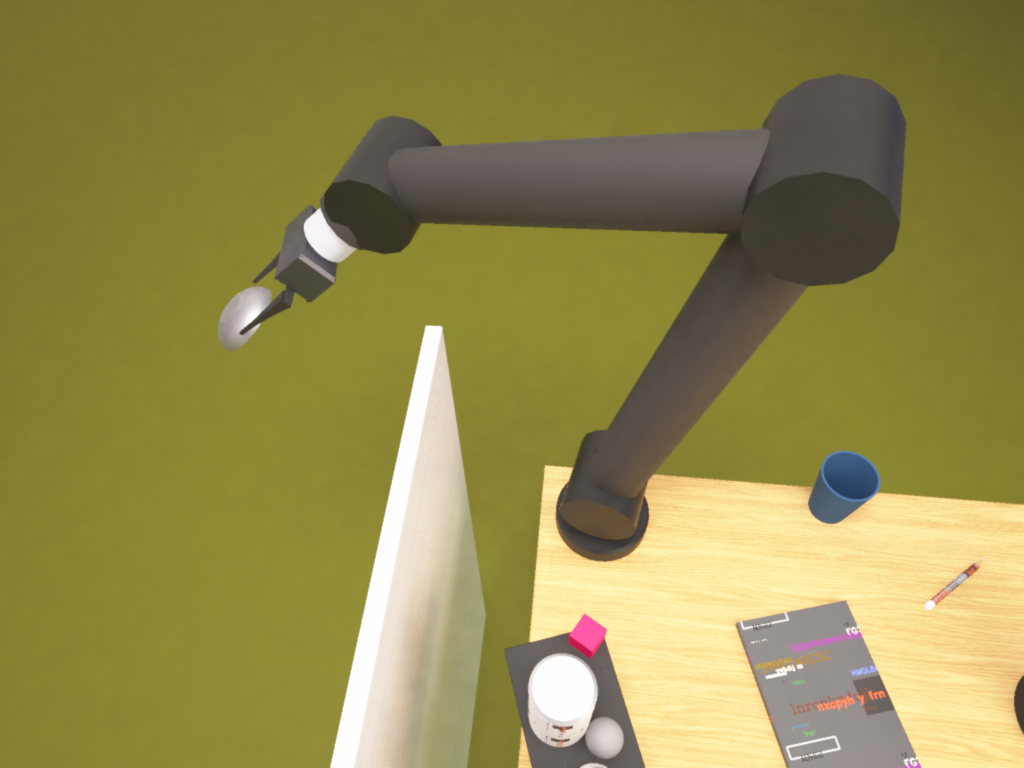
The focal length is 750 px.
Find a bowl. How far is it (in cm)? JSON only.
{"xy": [241, 316], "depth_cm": 93.5}
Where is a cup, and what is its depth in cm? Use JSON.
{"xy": [845, 481], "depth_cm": 110.3}
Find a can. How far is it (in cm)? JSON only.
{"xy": [561, 699], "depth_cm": 70.9}
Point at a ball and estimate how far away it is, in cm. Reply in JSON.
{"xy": [604, 737], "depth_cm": 76.5}
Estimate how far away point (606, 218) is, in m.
0.642
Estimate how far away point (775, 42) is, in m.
3.249
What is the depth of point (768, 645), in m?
1.000
